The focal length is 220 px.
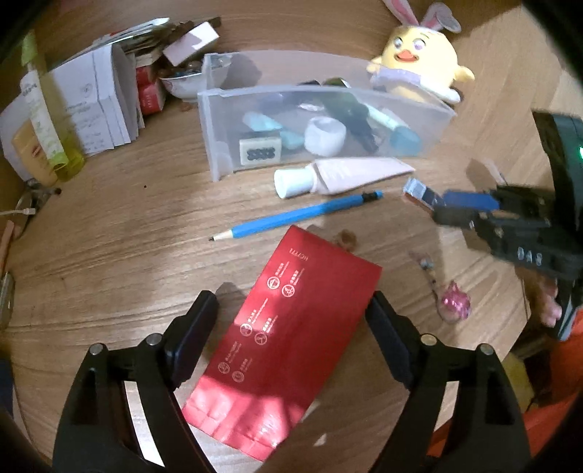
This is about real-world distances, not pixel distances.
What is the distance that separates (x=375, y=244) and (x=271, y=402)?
12.2 centimetres

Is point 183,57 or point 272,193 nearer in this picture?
point 272,193

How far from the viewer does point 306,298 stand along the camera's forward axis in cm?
10.2

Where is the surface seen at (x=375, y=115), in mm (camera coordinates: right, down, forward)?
(72, -104, 163)

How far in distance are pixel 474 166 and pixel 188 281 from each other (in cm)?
39.6

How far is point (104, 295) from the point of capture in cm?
11.0

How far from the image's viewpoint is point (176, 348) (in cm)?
6.7

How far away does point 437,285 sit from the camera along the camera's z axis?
138 mm

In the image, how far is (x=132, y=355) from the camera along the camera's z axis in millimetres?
60

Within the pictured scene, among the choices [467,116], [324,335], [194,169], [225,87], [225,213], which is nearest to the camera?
[324,335]

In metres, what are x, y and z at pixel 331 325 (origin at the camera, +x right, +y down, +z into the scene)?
(0.018, 0.042, 0.097)

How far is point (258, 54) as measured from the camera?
20.7 centimetres

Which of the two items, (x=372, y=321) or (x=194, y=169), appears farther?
(x=194, y=169)

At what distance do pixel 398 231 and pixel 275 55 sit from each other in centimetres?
25.1

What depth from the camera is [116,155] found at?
19.2cm

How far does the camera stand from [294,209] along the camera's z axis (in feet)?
0.541

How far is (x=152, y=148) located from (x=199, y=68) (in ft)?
0.406

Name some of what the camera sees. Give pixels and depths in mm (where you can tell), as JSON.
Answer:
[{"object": "pink trinket", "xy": [454, 305], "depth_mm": 125}, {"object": "red foil pouch", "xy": [291, 323], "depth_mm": 97}, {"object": "yellow-green bottle", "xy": [47, 131]}]
